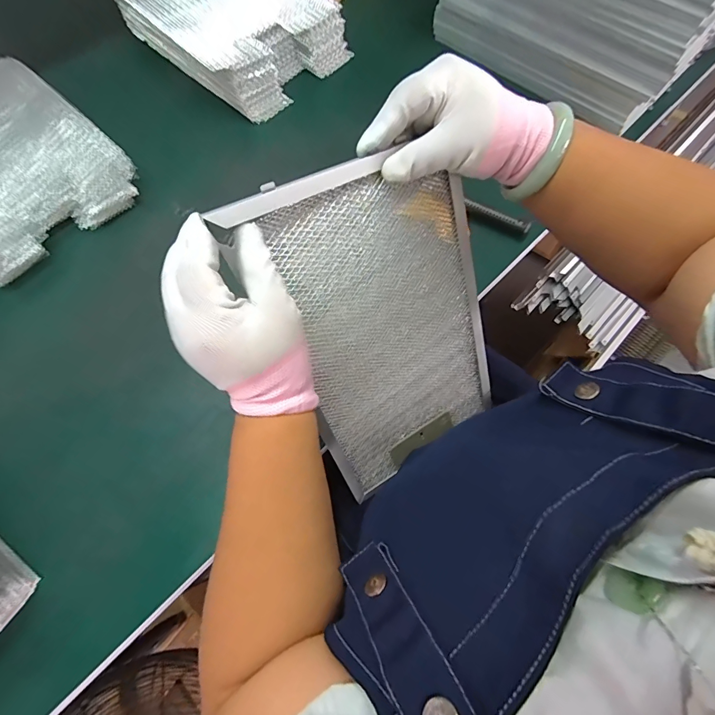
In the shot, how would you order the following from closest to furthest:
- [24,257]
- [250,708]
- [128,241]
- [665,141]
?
[250,708], [24,257], [128,241], [665,141]

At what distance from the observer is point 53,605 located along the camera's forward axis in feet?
1.221

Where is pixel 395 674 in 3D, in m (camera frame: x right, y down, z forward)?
(0.017, 0.140, 0.173)

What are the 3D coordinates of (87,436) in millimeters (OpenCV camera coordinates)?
(-307, 90, 445)

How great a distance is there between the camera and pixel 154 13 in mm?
561

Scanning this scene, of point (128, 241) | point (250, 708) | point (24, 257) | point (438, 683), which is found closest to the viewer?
point (438, 683)

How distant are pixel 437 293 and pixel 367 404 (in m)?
0.131

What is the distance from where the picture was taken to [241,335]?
0.780ft

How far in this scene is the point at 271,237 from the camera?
0.910 ft

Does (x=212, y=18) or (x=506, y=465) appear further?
(x=212, y=18)

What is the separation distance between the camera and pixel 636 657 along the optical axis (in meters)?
0.141

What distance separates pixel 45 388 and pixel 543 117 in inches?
22.54

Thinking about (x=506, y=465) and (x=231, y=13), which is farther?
(x=231, y=13)

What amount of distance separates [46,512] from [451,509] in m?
0.421

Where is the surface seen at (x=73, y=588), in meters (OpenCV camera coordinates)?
(-0.273, 0.222, 0.377)

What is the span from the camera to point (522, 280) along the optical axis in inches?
35.70

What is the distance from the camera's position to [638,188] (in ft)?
0.942

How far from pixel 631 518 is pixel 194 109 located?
0.719 m

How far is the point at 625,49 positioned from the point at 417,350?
45.9 centimetres

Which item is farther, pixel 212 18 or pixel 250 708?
pixel 212 18

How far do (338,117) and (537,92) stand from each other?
0.311 meters

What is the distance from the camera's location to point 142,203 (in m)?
0.532

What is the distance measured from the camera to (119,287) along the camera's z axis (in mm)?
511
